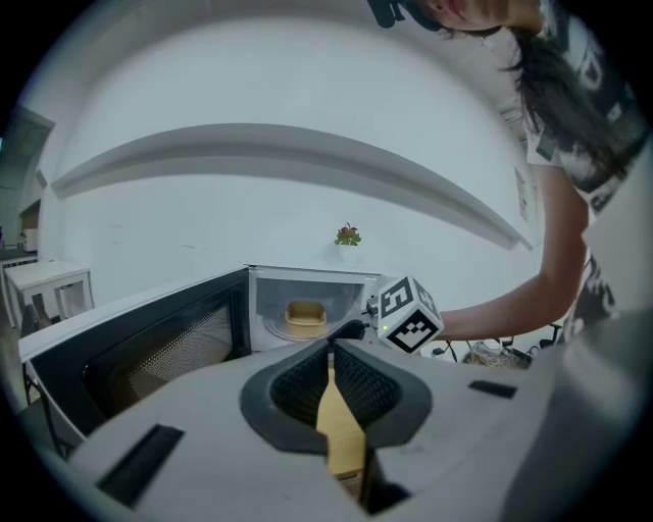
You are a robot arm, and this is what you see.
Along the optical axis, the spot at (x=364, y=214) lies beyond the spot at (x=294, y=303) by 0.20m.
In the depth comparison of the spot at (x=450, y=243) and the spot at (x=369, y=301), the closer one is the spot at (x=369, y=301).
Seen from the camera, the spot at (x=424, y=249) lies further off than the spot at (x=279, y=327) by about 0.38m.
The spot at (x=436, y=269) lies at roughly 0.86m from the camera.
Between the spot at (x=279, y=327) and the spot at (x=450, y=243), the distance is 1.10m.
